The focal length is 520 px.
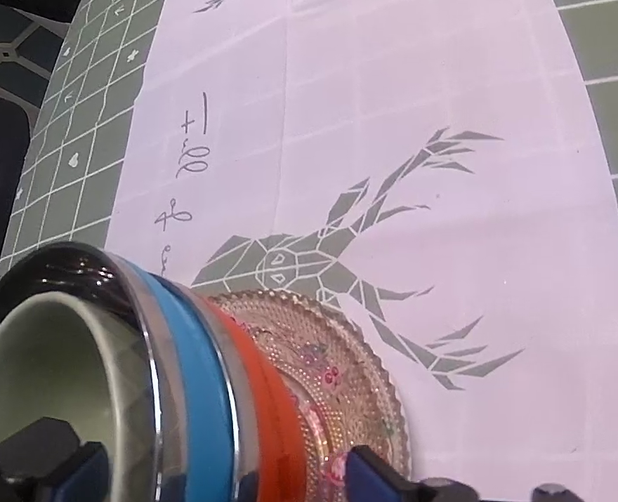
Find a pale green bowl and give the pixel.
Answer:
(41, 363)

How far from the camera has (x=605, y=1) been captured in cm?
19.6

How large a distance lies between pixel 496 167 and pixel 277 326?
108 millimetres

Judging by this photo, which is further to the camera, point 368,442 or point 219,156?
point 219,156

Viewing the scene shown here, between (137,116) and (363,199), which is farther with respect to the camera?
(137,116)

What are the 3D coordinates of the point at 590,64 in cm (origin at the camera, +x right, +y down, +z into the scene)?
(12.1, -8.3, 19.2)

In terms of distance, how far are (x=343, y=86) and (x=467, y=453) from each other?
0.18 meters

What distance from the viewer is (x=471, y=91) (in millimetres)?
219

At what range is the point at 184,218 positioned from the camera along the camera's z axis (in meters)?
0.29

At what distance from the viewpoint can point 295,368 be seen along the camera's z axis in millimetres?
193

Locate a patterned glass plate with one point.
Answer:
[348, 376]

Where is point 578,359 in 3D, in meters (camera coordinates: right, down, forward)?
(0.092, 0.033, 0.158)

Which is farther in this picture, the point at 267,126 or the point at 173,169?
the point at 173,169

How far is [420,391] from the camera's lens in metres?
0.18

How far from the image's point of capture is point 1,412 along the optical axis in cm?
13.8

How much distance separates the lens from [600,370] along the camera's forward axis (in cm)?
15.2

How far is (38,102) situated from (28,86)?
0.315 ft

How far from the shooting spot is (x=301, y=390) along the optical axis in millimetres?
189

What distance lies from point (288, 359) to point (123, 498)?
0.364 ft
